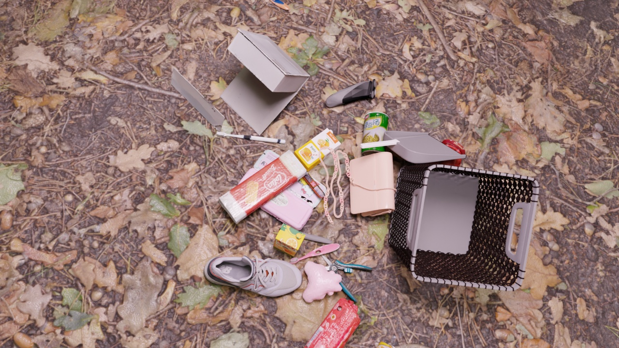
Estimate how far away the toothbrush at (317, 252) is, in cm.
111.7
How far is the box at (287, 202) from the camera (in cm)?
115.3
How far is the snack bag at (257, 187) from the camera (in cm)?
110.8
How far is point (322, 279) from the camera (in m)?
1.050
